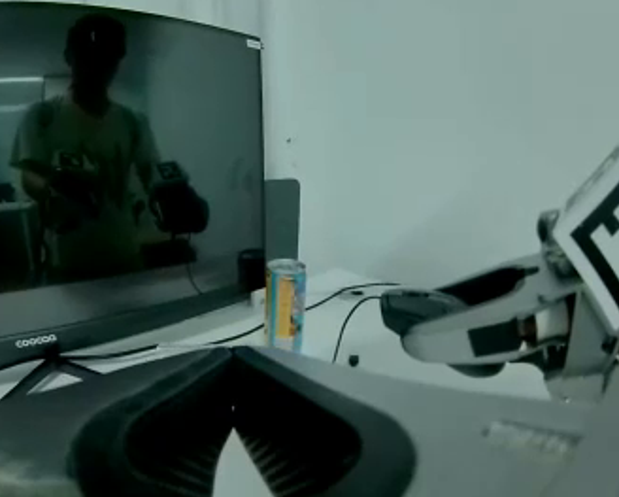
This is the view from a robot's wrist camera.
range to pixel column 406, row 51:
59.2 cm.
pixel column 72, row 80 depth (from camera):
17.5 cm.
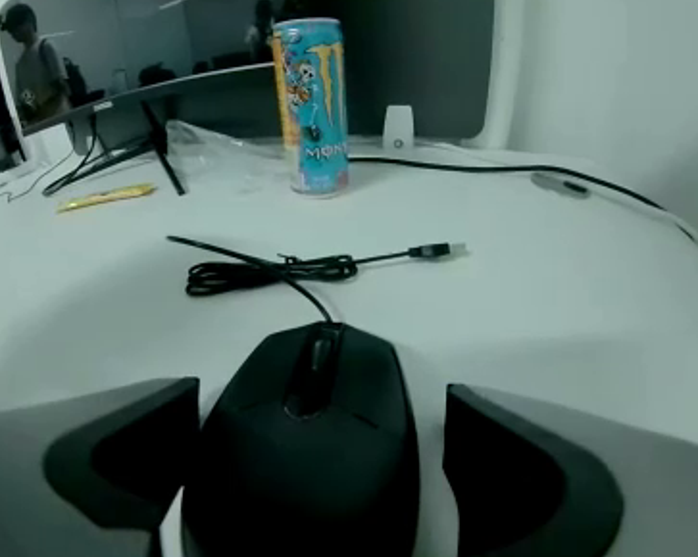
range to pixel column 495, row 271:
17.5 cm.
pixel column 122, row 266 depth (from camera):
18.0 cm.
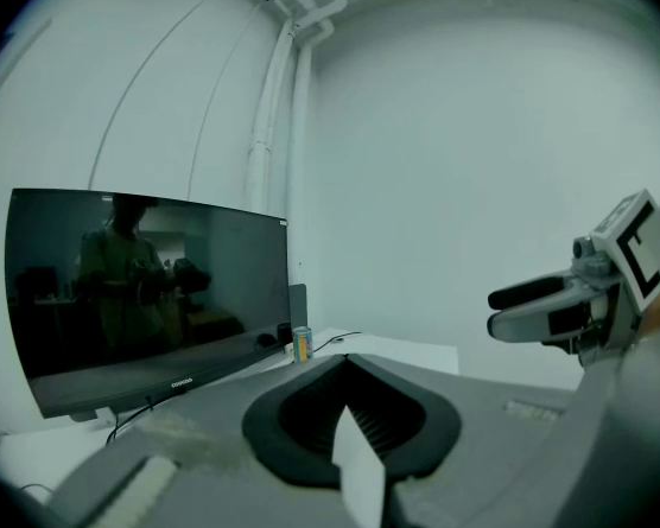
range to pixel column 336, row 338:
74.9 cm.
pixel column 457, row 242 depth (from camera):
61.3 cm.
